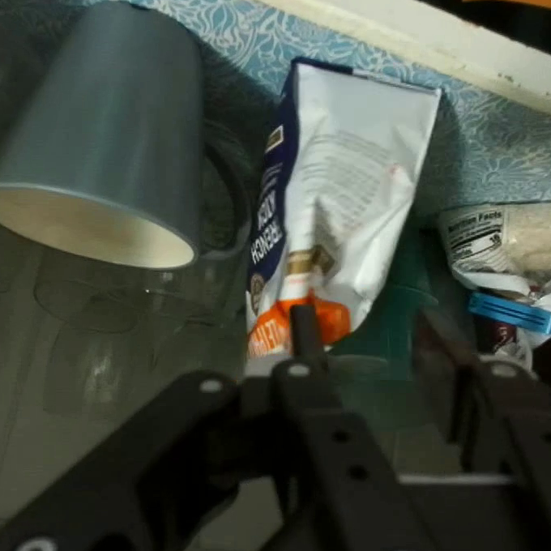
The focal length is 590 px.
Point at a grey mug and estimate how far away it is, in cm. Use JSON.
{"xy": [104, 137], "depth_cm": 23.6}
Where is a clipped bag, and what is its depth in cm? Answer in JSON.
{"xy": [543, 242], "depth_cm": 35.8}
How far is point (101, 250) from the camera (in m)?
0.295
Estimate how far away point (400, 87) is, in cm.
26.1
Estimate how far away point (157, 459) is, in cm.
9.7
